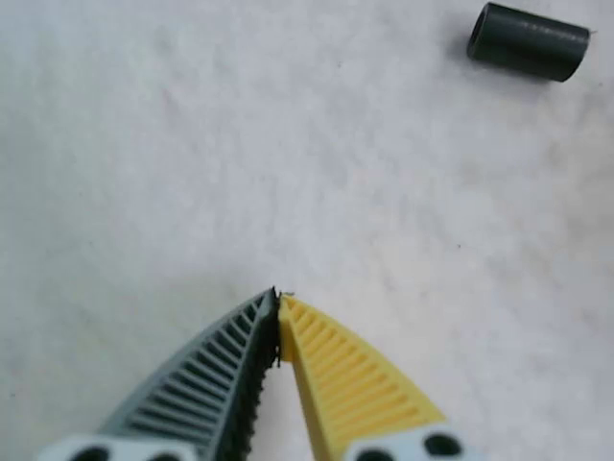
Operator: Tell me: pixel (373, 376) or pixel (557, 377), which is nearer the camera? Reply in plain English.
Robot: Depth-wise, of pixel (373, 376) and pixel (557, 377), the nearer is pixel (373, 376).
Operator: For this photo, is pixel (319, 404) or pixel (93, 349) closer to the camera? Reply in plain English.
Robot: Of pixel (319, 404) and pixel (93, 349), the shallower in depth is pixel (319, 404).
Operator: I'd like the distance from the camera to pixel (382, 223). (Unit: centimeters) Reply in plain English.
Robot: Along the camera's viewing axis, pixel (382, 223) is 15.0 centimetres out.
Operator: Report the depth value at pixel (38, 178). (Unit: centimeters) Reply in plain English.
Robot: Measured from the camera, pixel (38, 178) is 15.6 centimetres away.
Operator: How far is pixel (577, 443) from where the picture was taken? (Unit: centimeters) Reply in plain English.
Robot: The distance between the lens and pixel (577, 443) is 13.5 centimetres.
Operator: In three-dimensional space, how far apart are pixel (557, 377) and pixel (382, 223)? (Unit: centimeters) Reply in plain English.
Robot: The real-world distance between pixel (557, 377) and pixel (382, 223) is approximately 7.4 centimetres.
